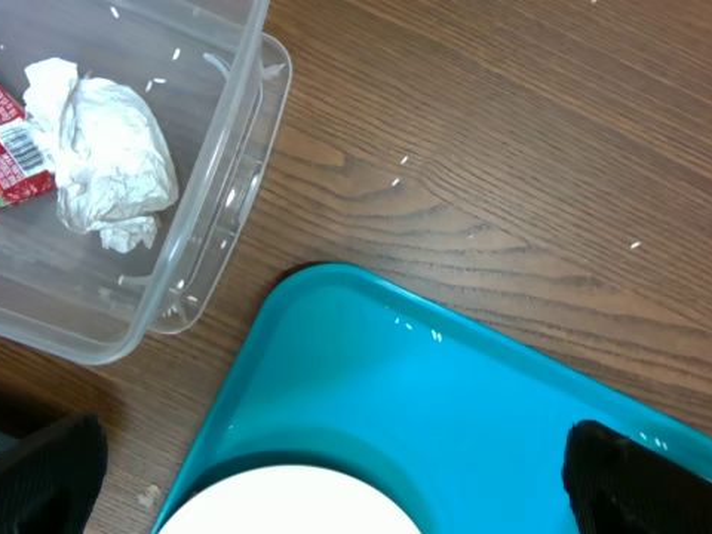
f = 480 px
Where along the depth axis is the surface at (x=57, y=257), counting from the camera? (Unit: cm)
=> Around 28.7 cm.
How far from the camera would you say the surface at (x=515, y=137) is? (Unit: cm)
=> 31.3 cm.
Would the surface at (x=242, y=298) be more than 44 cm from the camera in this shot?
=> no
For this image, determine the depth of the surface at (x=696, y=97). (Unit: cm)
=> Approximately 32.3 cm.
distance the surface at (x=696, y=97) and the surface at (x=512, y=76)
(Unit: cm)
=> I get 12.4 cm.
